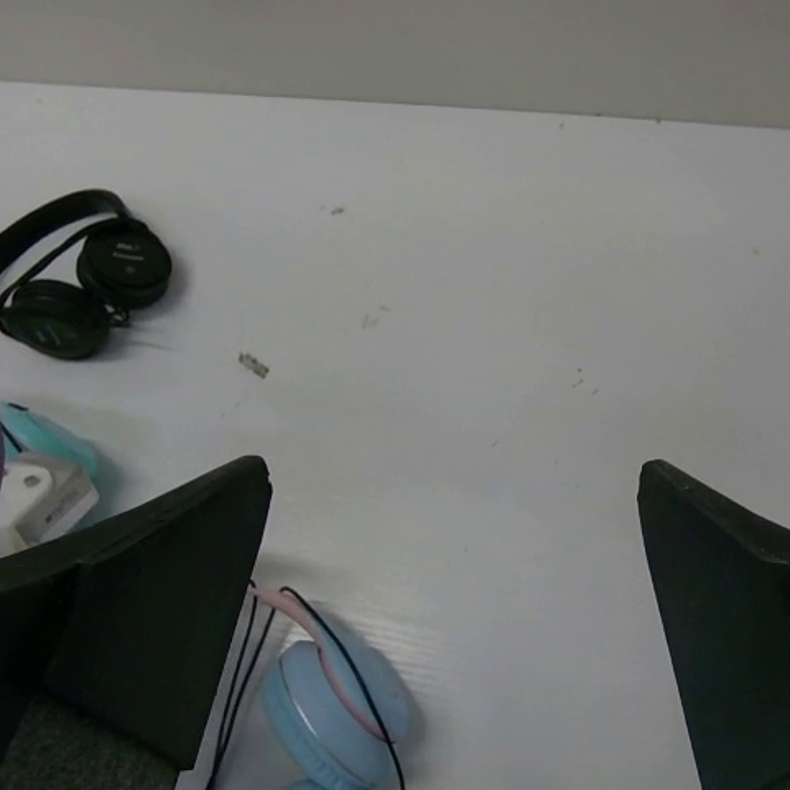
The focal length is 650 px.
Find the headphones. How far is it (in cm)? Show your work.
Pixel: (60, 320)
Opposite edges: (0, 332), (135, 219)
Apparent size = sqrt((135 - 0)^2 + (332 - 219)^2) = 176 px
Real size: about 13.6 cm
Distance from the camera = focal length * real size / apparent size = 650 * 13.6 / 176 = 50.2 cm
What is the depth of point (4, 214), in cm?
60.5
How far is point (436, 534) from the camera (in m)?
0.450
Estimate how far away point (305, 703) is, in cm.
34.1
